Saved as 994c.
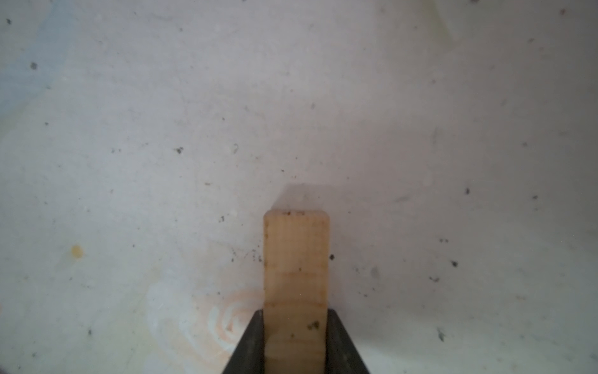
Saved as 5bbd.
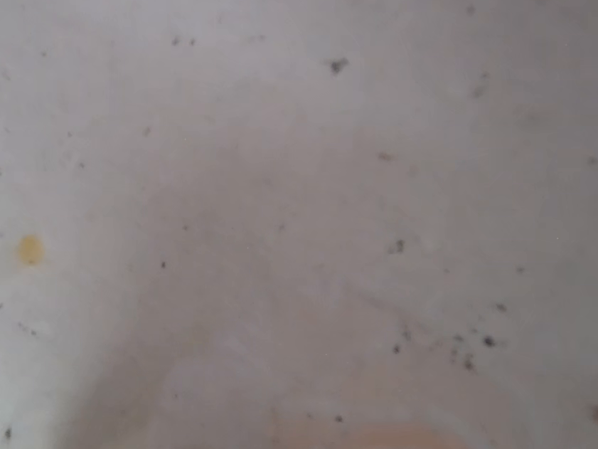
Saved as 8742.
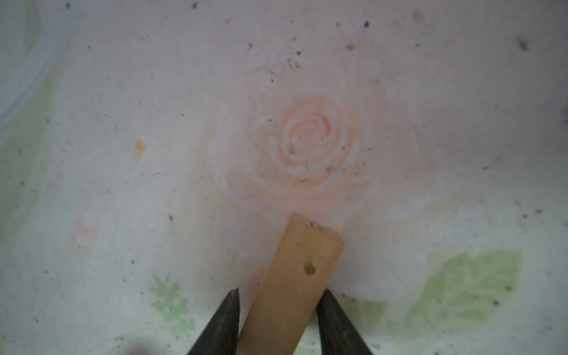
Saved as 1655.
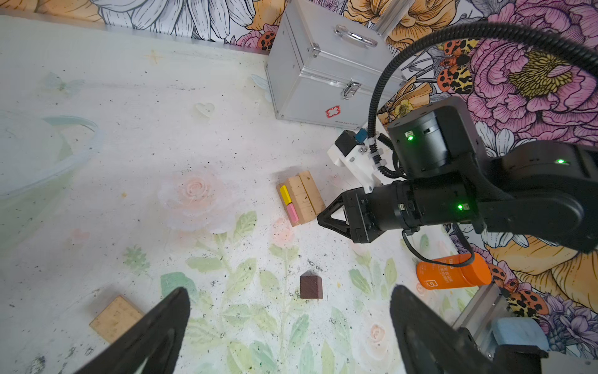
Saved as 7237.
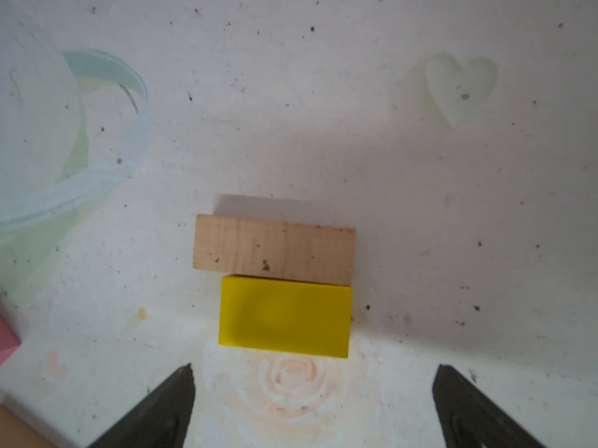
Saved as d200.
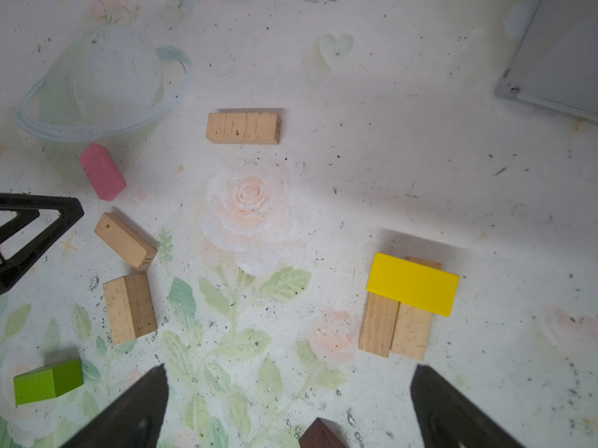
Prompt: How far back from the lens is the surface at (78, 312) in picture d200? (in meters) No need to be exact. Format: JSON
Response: {"answer_m": 0.29}

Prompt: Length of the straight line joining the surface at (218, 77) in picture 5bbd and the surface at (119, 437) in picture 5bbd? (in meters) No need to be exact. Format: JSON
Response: {"answer_m": 0.07}

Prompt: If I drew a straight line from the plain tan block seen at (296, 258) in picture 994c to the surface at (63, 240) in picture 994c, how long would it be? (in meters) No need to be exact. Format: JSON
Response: {"answer_m": 0.11}

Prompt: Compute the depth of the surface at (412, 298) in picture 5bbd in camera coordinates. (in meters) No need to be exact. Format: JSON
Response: {"answer_m": 0.10}

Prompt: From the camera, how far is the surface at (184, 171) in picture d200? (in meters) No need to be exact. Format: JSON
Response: {"answer_m": 0.28}

